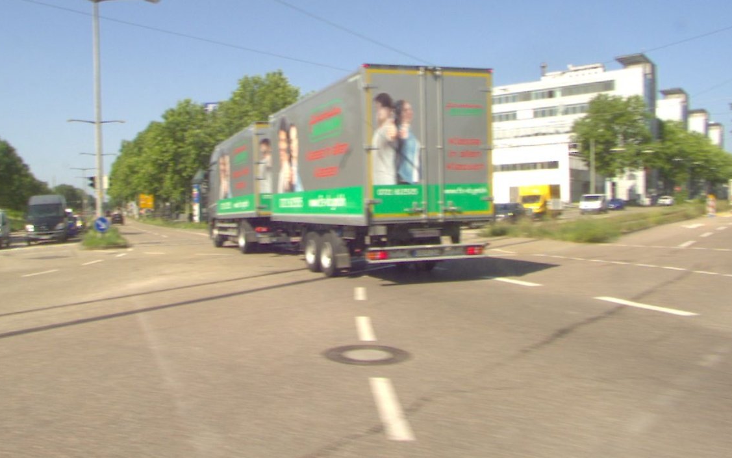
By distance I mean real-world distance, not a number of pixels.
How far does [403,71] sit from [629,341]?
18.4 ft

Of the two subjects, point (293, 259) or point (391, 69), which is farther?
point (293, 259)

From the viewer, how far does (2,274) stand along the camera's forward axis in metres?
14.5

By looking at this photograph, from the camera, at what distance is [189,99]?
66.1m

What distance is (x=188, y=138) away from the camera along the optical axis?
62.9 m

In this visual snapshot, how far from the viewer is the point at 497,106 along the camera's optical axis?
1131 centimetres

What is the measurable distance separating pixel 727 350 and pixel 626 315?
2059 mm

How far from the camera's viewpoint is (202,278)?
13.1 meters

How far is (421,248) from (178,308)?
5574 millimetres

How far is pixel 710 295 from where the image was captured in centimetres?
1064

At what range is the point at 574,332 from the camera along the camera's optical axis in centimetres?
762

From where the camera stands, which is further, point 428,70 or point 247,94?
point 247,94

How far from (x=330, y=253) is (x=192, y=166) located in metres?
51.9

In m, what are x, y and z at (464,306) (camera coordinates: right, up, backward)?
(1.37, -1.05, -9.39)

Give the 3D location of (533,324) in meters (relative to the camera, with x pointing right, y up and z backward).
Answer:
(2.00, -1.11, -8.16)

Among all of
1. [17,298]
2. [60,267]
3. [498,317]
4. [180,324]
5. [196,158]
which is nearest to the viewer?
[180,324]

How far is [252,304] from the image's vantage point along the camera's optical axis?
31.3 ft

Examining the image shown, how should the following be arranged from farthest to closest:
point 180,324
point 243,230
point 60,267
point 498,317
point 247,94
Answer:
point 247,94, point 243,230, point 60,267, point 498,317, point 180,324

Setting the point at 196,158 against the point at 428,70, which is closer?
the point at 428,70

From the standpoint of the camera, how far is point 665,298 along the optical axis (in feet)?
34.0

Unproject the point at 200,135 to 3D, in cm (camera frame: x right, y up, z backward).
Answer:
(-1645, 888, -6150)

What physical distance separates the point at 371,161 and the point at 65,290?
240 inches

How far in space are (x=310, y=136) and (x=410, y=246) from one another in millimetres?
3022
